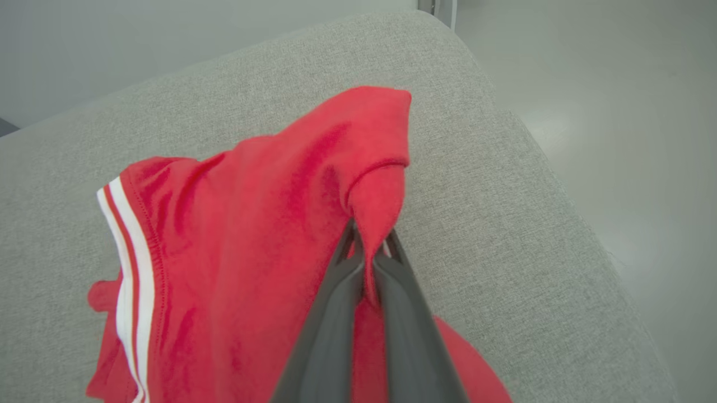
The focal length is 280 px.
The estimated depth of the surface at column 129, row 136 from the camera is 194 mm.
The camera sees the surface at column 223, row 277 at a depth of 137 mm.
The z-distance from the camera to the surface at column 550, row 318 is 166 mm.
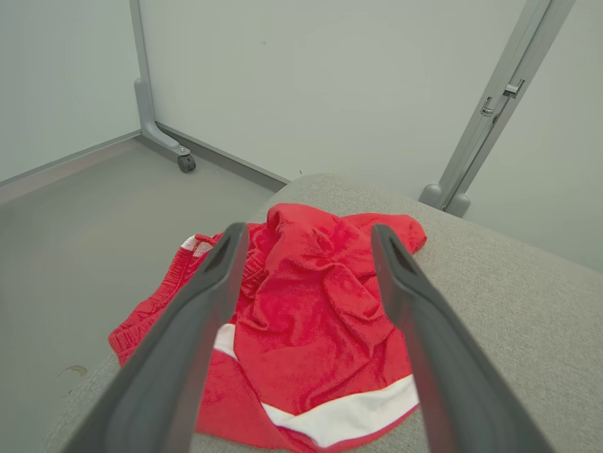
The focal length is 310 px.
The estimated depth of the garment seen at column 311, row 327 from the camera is 232 mm.
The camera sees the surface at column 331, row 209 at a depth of 372 mm.
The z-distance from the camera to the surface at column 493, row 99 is 542 mm.
